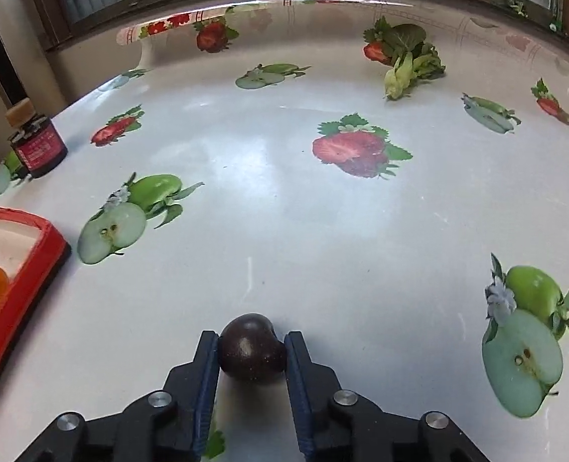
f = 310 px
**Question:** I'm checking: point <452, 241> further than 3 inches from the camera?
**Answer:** Yes.

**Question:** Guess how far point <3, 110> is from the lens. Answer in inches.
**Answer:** 50.0 inches.

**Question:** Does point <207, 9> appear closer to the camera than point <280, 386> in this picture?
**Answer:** No.

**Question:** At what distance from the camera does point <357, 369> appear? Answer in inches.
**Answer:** 4.8 inches.

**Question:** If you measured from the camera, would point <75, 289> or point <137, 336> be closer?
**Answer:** Point <137, 336>.

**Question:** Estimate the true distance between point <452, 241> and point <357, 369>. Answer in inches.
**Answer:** 3.8 inches.

